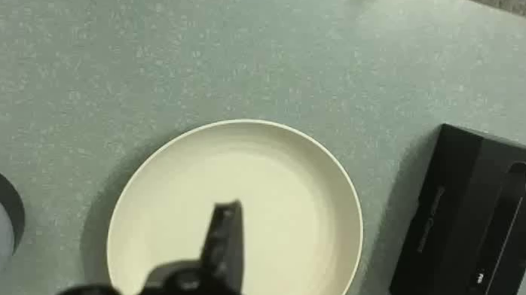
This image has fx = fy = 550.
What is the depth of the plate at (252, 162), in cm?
54.1
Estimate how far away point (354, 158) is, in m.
0.577
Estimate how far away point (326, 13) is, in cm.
53.8
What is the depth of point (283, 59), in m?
0.539
